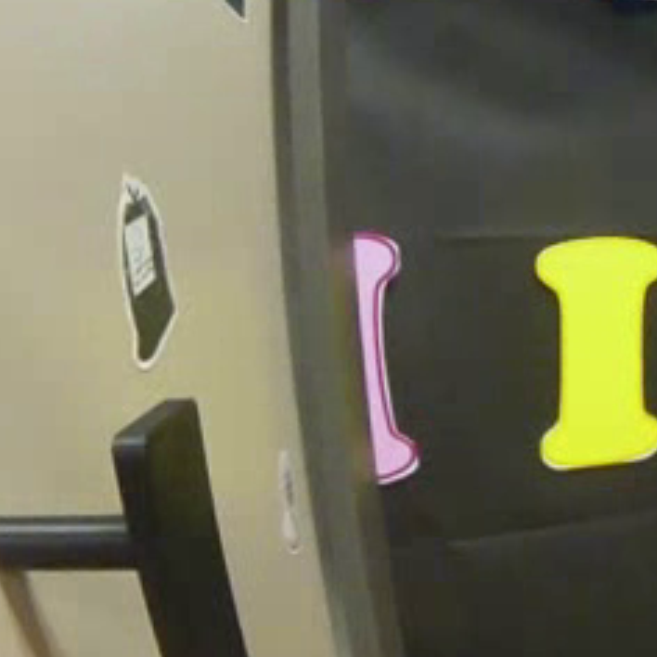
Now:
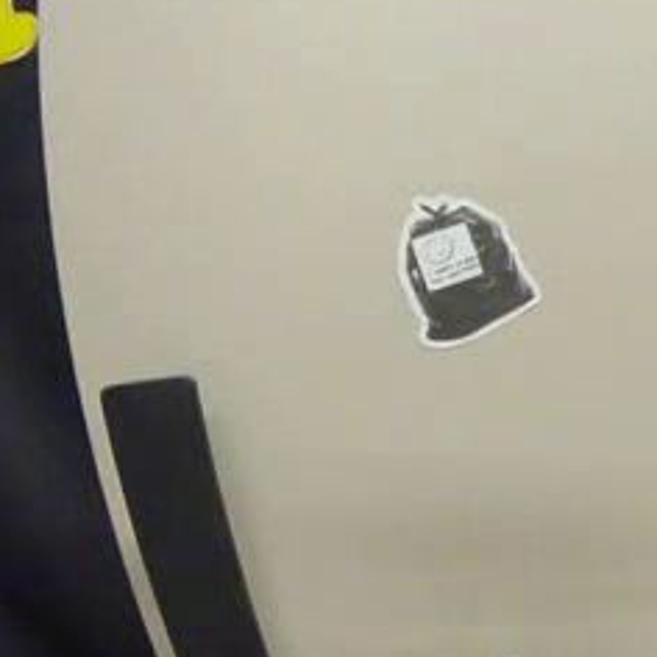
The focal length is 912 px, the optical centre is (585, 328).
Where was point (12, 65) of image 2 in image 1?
out of view
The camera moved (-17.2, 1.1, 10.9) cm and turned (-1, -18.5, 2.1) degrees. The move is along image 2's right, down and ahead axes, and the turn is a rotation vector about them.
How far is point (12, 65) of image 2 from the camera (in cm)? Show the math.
Same point in image 1: out of view, so can't triangulate
Estimated depth ≈ 73.8 cm
